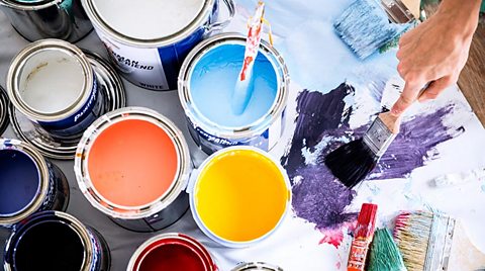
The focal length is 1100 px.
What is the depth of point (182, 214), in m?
1.138
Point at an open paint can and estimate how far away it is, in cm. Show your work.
Location: (134, 168)
Opposite edges: (105, 114), (167, 226)
Span in the image = √((167 - 105)² + (226 - 114)²) = 128 px
Physical span ≈ 12.5 cm
Depth = focal length · physical span / span in the image = 1100 · 12.5 / 128 = 107.4 cm
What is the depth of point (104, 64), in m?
1.167
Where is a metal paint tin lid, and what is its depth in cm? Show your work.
Location: (70, 146)
Opposite edges: (31, 144), (118, 76)
Span in the image = √((118 - 31)² + (144 - 76)²) = 110 px
Physical span ≈ 11.5 cm
Depth = focal length · physical span / span in the image = 1100 · 11.5 / 110 = 115.0 cm
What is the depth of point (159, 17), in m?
1.079
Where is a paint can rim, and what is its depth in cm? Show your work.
Location: (154, 203)
Opposite edges: (77, 179), (188, 148)
Span in the image = √((188 - 77)² + (179 - 148)²) = 115 px
Physical span ≈ 11.2 cm
Depth = focal length · physical span / span in the image = 1100 · 11.2 / 115 = 107.1 cm
